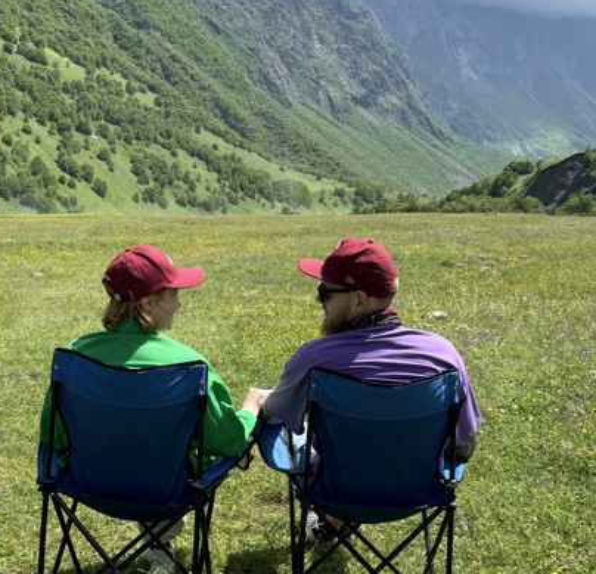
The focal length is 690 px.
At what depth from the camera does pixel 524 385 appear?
40.4ft

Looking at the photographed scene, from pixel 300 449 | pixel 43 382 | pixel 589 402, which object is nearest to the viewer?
pixel 300 449

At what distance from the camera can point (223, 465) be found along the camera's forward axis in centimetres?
627

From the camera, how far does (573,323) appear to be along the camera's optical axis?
53.9 feet

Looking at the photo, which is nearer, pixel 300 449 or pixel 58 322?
pixel 300 449

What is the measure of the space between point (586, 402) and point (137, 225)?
189 ft

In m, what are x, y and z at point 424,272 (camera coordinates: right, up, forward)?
(4.81, 0.57, 26.73)

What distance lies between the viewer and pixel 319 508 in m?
5.96

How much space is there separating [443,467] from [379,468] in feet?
2.53

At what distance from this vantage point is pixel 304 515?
5911mm

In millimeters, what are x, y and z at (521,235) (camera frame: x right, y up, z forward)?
(13507, 3150, 42595)

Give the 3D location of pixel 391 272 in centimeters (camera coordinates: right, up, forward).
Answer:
(80, 13, 600)

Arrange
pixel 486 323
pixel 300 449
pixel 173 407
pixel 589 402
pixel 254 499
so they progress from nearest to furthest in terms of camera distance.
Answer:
pixel 173 407 → pixel 300 449 → pixel 254 499 → pixel 589 402 → pixel 486 323

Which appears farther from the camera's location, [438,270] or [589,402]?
[438,270]

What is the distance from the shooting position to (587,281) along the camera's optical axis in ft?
73.5

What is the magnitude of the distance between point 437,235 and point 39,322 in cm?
3119

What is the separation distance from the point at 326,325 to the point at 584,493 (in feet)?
14.0

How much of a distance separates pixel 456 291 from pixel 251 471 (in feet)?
45.9

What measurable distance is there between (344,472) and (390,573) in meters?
2.05

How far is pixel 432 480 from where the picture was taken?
6.01 metres

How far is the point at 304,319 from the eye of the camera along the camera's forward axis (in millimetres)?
18652

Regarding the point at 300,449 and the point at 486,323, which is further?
the point at 486,323

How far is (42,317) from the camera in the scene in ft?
60.8
